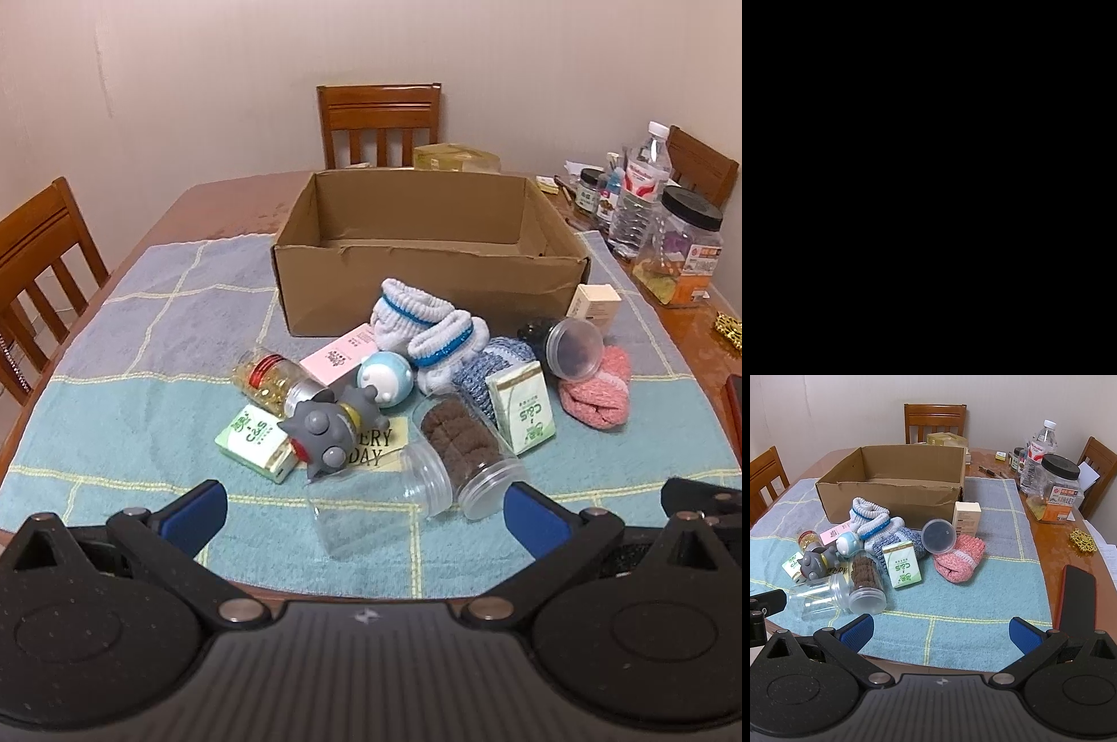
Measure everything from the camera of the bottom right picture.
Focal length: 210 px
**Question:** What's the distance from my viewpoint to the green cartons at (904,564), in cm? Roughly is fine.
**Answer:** 31 cm.

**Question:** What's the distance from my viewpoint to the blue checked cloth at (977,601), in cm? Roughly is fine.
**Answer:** 31 cm.

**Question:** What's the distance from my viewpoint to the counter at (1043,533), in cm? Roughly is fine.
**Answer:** 43 cm.

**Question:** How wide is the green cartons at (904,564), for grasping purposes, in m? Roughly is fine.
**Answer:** 0.05 m.

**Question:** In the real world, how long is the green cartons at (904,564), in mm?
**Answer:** 65 mm.

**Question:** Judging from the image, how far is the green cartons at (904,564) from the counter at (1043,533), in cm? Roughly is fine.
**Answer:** 31 cm.

